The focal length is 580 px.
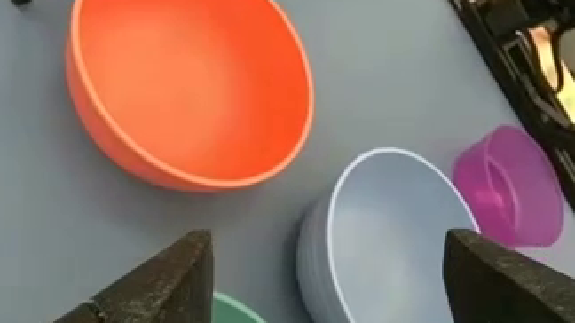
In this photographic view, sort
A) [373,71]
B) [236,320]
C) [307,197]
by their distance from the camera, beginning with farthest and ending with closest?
1. [373,71]
2. [307,197]
3. [236,320]

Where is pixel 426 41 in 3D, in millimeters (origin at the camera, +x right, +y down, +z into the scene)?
(144, -124, 596)

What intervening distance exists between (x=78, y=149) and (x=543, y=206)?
451mm

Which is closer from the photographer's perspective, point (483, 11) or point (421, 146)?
point (421, 146)

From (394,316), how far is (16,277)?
26.1 centimetres

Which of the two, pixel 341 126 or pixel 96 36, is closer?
pixel 96 36

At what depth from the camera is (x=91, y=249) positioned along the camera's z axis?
32.0 cm

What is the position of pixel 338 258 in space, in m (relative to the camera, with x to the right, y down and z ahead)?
(0.037, 0.071, 0.424)

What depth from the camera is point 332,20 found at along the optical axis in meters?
0.516

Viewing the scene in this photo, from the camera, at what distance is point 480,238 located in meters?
0.100

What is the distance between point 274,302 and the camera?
0.380 meters

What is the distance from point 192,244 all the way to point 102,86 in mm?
267

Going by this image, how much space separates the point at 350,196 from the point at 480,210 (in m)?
0.165

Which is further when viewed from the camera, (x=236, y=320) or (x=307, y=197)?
(x=307, y=197)

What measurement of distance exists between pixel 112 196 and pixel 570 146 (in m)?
0.512

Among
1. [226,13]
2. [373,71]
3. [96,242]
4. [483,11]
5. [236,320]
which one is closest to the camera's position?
[236,320]

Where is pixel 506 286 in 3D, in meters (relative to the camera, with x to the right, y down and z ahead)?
(0.032, 0.018, 0.083)

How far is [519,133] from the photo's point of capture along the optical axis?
56.5 centimetres

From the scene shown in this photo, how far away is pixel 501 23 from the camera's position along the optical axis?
634 millimetres

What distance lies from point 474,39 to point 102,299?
0.641m

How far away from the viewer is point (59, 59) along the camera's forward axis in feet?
1.137

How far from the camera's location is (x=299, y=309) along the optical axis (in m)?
0.389

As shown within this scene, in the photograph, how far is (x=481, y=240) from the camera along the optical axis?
0.329 ft
